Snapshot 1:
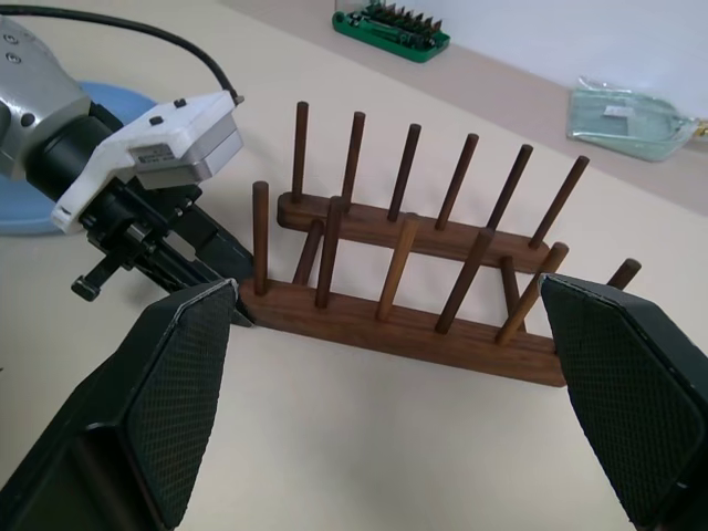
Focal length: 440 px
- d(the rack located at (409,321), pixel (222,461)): 13 cm
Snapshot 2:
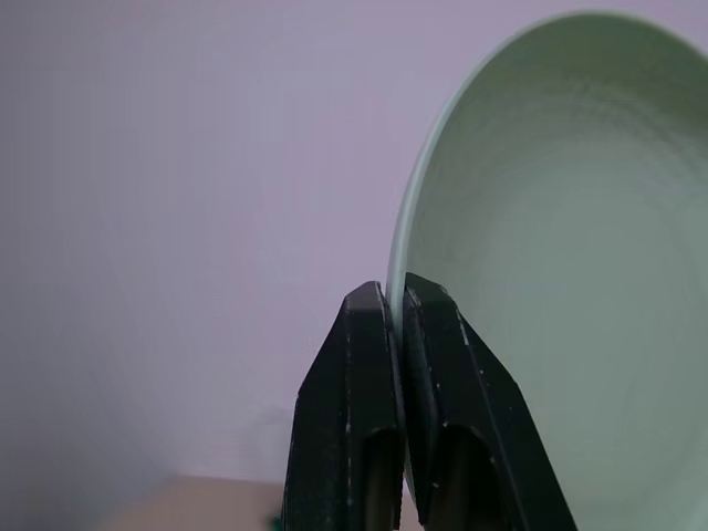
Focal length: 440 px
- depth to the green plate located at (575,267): 14 cm
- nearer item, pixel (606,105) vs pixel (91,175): pixel (606,105)
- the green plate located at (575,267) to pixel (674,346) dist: 5 cm
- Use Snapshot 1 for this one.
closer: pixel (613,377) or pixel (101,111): pixel (613,377)
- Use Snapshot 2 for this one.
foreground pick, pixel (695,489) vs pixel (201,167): pixel (695,489)
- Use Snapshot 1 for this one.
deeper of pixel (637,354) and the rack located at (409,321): the rack located at (409,321)
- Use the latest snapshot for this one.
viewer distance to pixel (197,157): 81 cm
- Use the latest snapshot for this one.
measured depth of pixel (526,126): 13 cm
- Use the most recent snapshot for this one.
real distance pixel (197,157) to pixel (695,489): 82 cm
